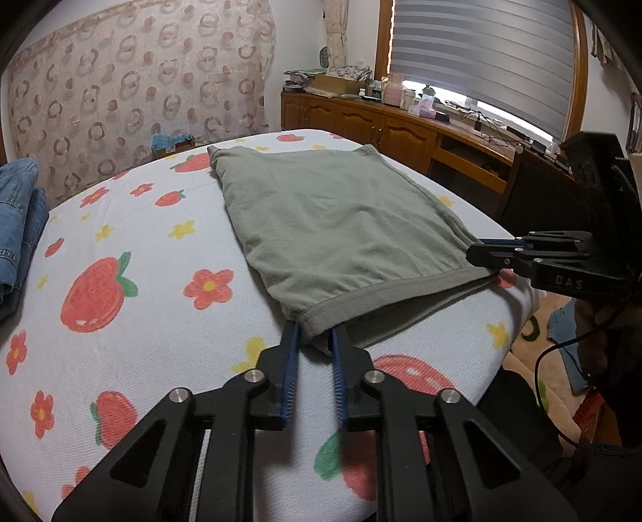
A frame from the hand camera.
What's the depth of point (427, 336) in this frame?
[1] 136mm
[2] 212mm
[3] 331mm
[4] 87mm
1

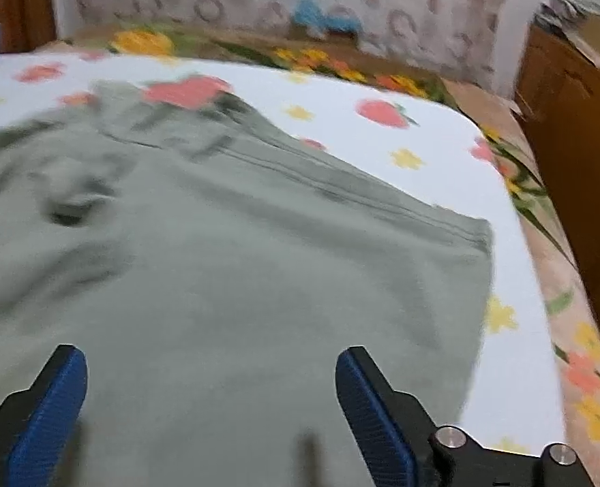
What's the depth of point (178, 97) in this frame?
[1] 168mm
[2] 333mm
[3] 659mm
2

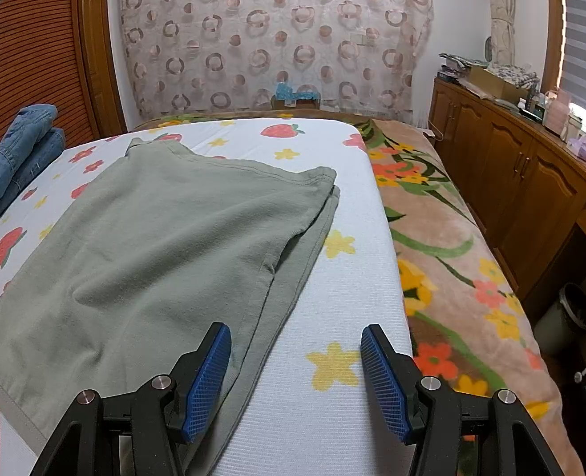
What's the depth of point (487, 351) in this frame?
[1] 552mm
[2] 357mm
2

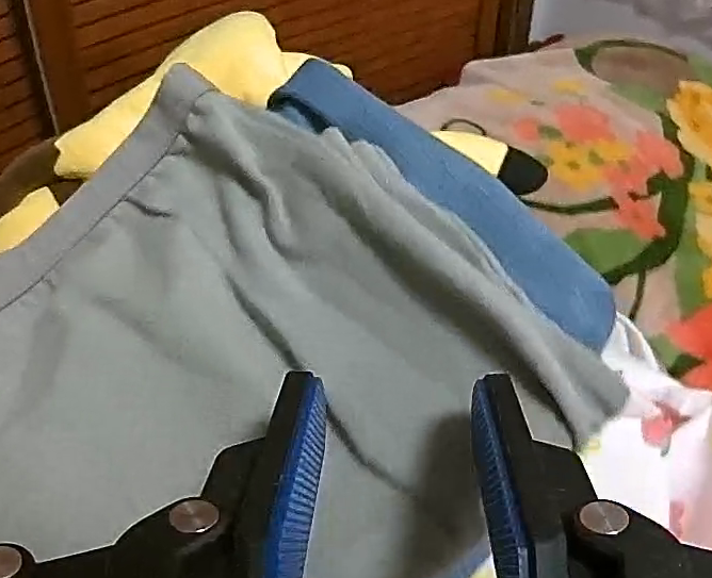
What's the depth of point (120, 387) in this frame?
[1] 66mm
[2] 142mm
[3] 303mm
2

